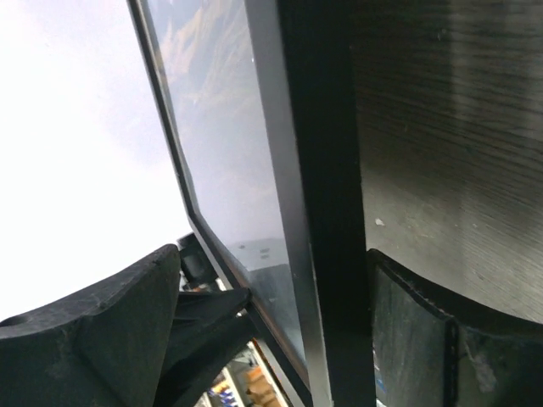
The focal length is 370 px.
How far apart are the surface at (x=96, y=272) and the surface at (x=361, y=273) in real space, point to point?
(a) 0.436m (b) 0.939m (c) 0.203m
(b) 0.939m
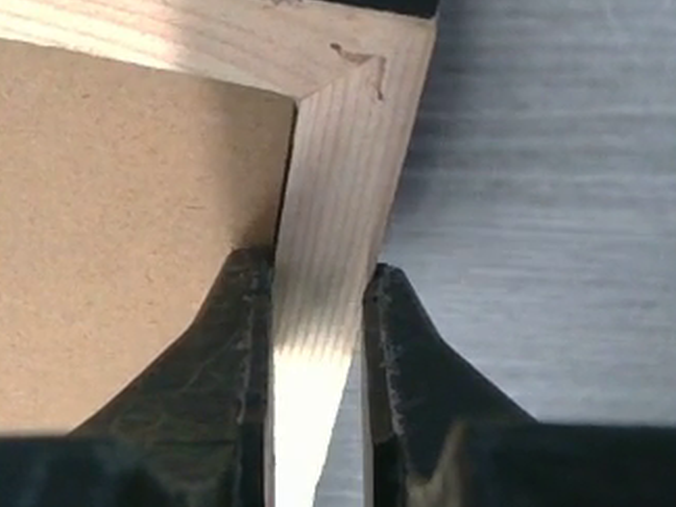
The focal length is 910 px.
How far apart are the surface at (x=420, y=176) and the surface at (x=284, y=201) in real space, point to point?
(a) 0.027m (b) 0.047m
(a) 0.027m
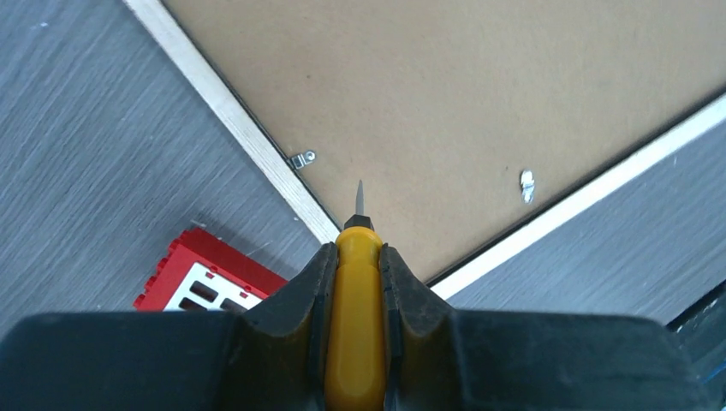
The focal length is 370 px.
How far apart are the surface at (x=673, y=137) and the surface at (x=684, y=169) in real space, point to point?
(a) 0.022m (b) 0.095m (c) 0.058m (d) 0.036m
(d) 0.036m
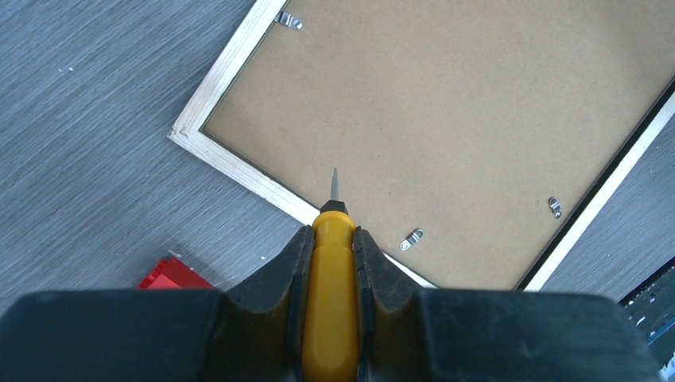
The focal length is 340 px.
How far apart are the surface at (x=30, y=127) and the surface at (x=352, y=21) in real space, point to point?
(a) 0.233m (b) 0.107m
(a) 0.233m
